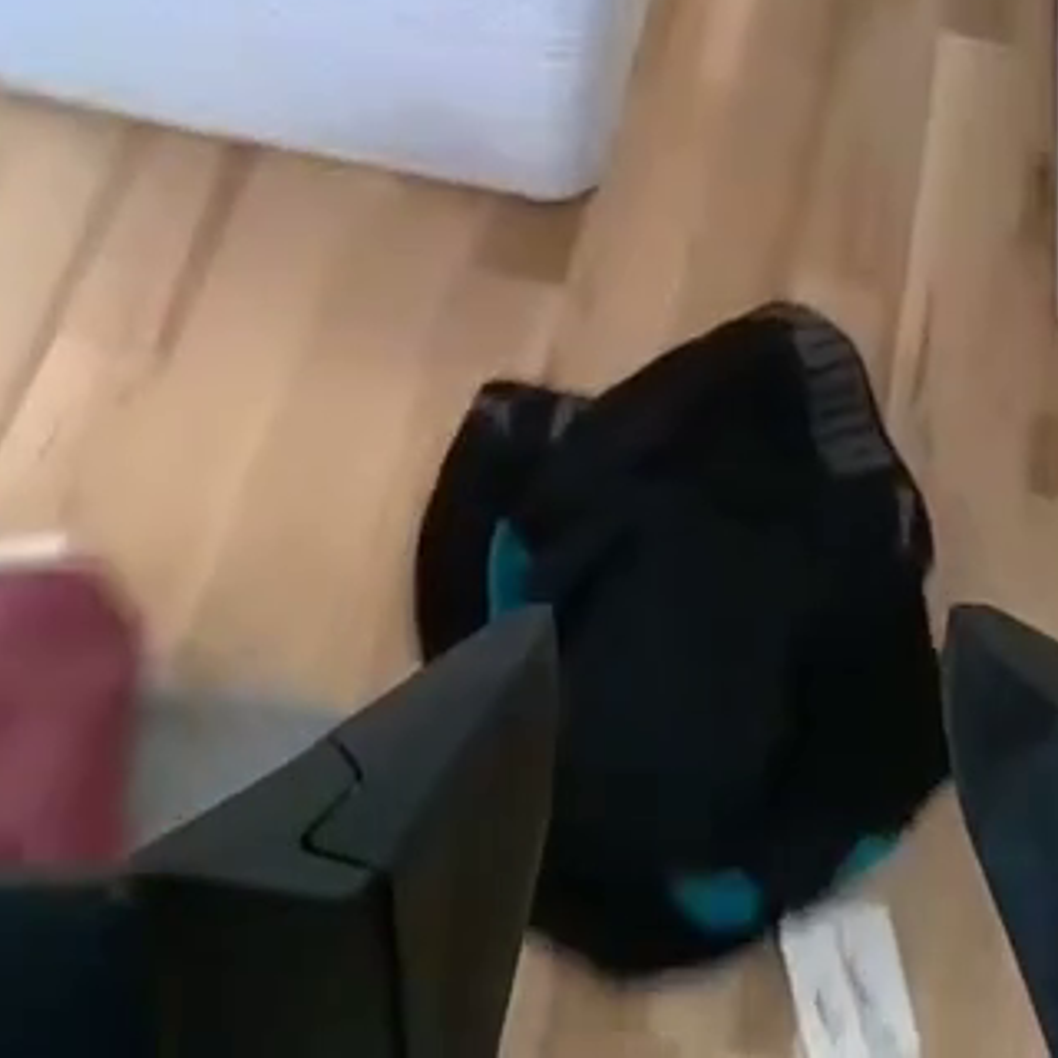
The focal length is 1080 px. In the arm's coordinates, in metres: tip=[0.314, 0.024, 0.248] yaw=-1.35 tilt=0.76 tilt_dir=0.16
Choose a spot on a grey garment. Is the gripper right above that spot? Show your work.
Grey garment: at (213, 738)
Going straight down, the gripper lands at: (661, 841)
Offset right in the image ≈ -0.132 m
Offset up in the image ≈ 0.029 m
Image right, in the arm's axes = (cos(yaw), sin(yaw)) = (cos(-1.35), sin(-1.35)) = (0.219, -0.976)
Image up, in the arm's axes = (-sin(yaw), cos(yaw)) = (0.976, 0.219)
Move = offset right · image right + offset up · image up = -0.132 · (0.219, -0.976) + 0.029 · (0.976, 0.219) = (-0.001, 0.135) m
New position = tip + move = (0.314, 0.024) + (-0.001, 0.135) = (0.313, 0.159) m
Length of the move = √((-0.001)² + 0.135²) = 0.135 m
Lined up (within 0.02 m)? 0.135 ≥ 0.02, so no
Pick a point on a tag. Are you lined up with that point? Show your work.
Tag: at (851, 1003)
Going straight down, the gripper lands at: (661, 841)
Offset right in the image ≈ 0.061 m
Offset up in the image ≈ -0.044 m
Image right, in the arm's axes = (cos(yaw), sin(yaw)) = (cos(-1.35), sin(-1.35)) = (0.219, -0.976)
Image up, in the arm's axes = (-sin(yaw), cos(yaw)) = (0.976, 0.219)
Move = offset right · image right + offset up · image up = 0.061 · (0.219, -0.976) + (-0.044) · (0.976, 0.219) = (-0.030, -0.069) m
New position = tip + move = (0.314, 0.024) + (-0.030, -0.069) = (0.284, -0.045) m
Length of the move = √((-0.030)² + (-0.069)²) = 0.075 m
Lined up (within 0.02 m)? 0.075 ≥ 0.02, so no
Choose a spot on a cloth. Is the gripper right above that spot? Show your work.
Cloth: at (692, 510)
Going straight down, the gripper lands at: (661, 841)
Offset right in the image ≈ 0.009 m
Offset up in the image ≈ 0.096 m
Image right, in the arm's axes = (cos(yaw), sin(yaw)) = (cos(-1.35), sin(-1.35)) = (0.219, -0.976)
Image up, in the arm's axes = (-sin(yaw), cos(yaw)) = (0.976, 0.219)
Move = offset right · image right + offset up · image up = 0.009 · (0.219, -0.976) + 0.096 · (0.976, 0.219) = (0.096, 0.012) m
New position = tip + move = (0.314, 0.024) + (0.096, 0.012) = (0.410, 0.036) m
Length of the move = √(0.096² + 0.012²) = 0.097 m
Lined up (within 0.02 m)? 0.097 ≥ 0.02, so no
